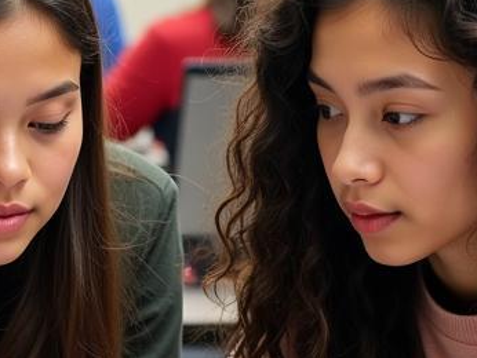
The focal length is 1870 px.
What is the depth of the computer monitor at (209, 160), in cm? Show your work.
Endpoints: (218, 60), (189, 238)
Real size ≈ 33.1 cm
Apparent size = √((218 - 189)² + (238 - 60)²) = 180 px
Depth = focal length × real size / apparent size = 1870 × 33.1 / 180 = 343.9 cm
